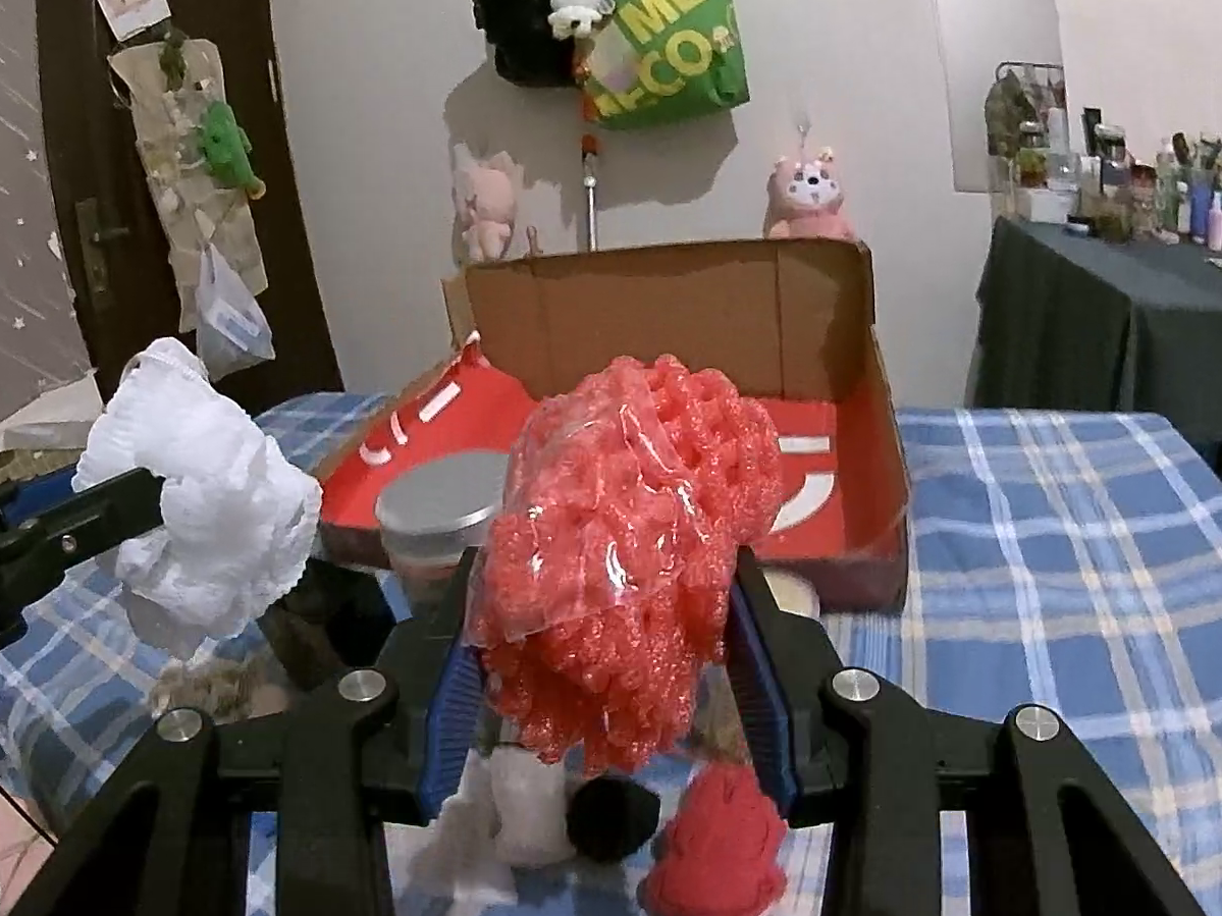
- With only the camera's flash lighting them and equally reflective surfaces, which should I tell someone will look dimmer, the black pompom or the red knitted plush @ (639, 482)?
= the black pompom
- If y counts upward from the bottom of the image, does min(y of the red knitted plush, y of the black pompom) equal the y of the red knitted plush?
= no
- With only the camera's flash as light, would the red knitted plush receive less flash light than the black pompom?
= no
